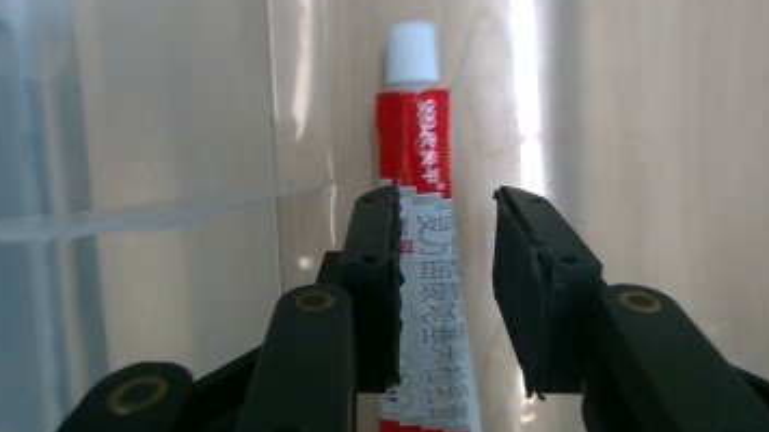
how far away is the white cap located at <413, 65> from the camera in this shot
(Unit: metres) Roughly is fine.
about 0.11 metres

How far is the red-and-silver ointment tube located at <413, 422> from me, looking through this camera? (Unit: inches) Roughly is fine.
about 4 inches

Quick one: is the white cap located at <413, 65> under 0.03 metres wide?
yes

